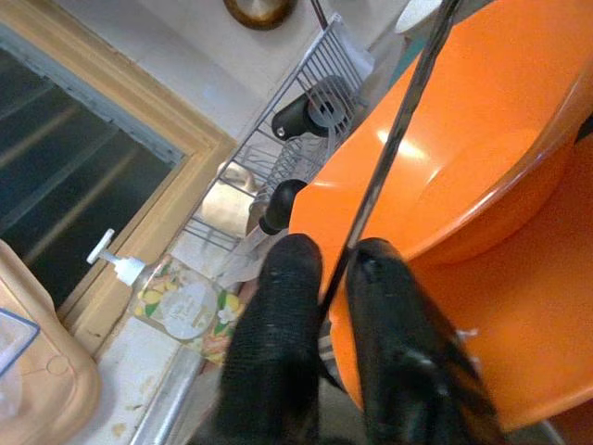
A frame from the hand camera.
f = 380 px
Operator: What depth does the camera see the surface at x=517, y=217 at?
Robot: 15.1 centimetres
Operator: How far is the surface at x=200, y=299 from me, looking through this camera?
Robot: 41.1 centimetres
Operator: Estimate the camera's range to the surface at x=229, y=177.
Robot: 52.7 centimetres
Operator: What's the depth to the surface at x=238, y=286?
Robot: 53.9 centimetres
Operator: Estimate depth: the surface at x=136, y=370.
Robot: 46.8 centimetres
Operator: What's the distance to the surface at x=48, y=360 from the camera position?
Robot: 41.1 centimetres
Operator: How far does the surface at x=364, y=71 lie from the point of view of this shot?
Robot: 57.9 centimetres
